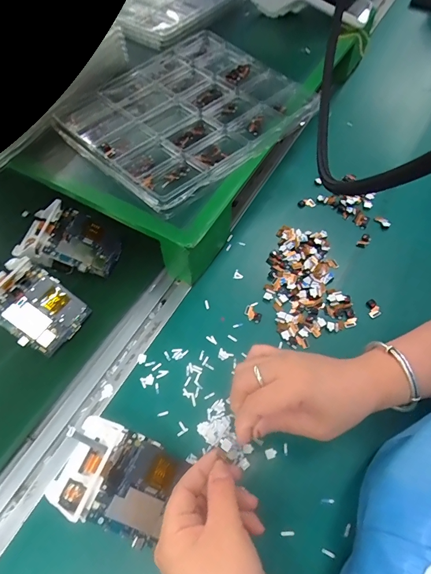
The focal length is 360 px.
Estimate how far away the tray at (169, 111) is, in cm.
47.5
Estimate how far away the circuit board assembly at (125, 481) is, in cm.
30.4
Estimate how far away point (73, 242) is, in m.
0.433
